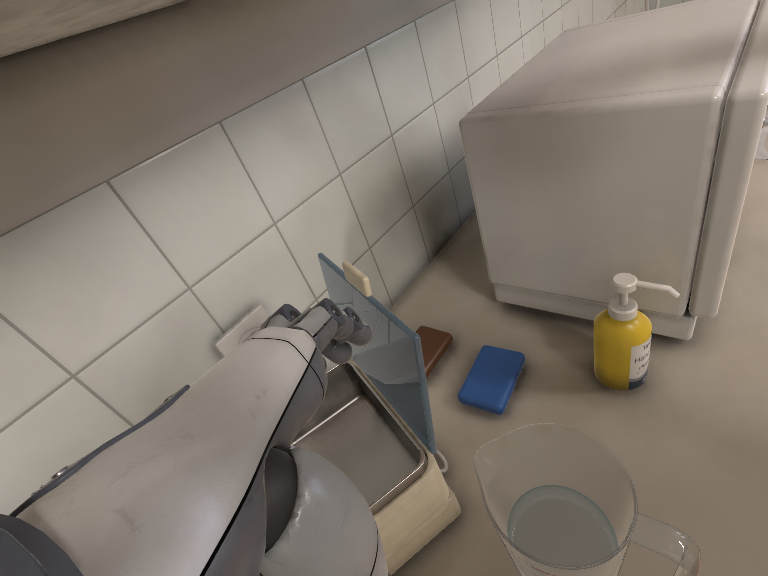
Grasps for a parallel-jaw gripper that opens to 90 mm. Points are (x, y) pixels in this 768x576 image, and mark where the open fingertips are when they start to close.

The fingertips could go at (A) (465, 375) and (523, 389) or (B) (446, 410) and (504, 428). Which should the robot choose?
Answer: A

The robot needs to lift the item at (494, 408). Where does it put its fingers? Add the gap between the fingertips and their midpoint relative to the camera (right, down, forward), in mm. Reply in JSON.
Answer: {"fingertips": [[465, 374], [523, 389]], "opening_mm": 89, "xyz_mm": [164, 140, 599]}

